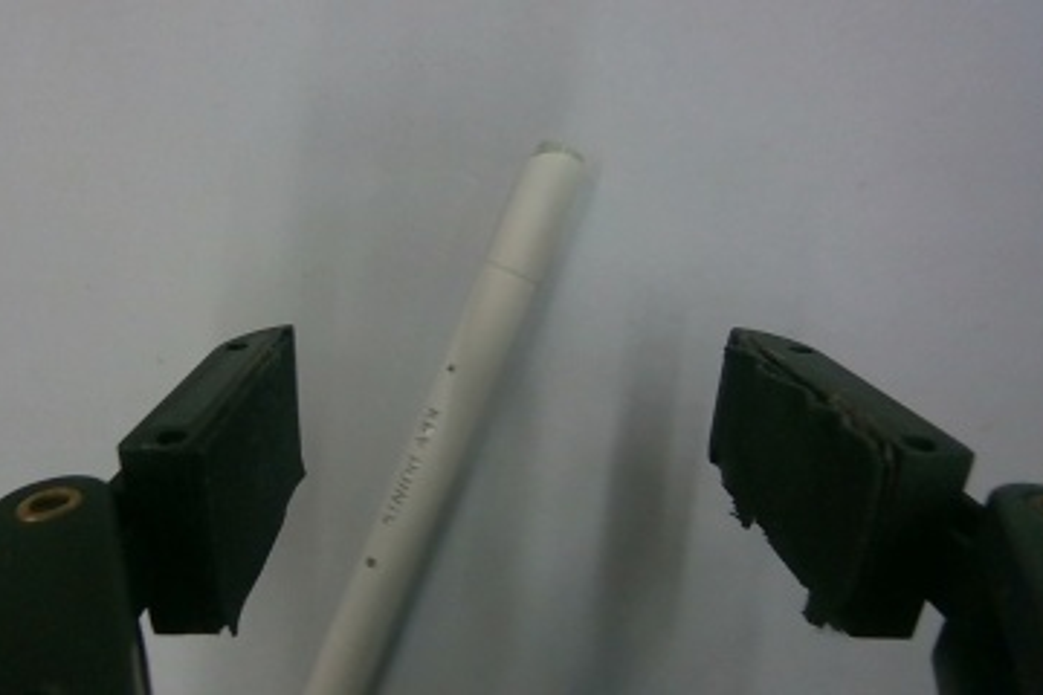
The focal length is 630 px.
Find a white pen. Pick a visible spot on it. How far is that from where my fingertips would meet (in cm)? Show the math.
Where the fingertips would meet: at (502, 389), depth ≈ 11.4 cm
White pen: at (444, 447), depth ≈ 14.1 cm
Ahead = object depth − fingertip depth = 14.1 − 11.4 = 2.7 cm
Right of the fingertips ≈ -1.1 cm
Down from the fingertips ≈ 1.5 cm
Distance = √(ahead² + right² + down²) = √(2.7² + (-1.1)² + 1.5²) = 3.3 cm
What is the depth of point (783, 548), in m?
0.082
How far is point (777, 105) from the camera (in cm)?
12.9
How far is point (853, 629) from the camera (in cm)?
7.0
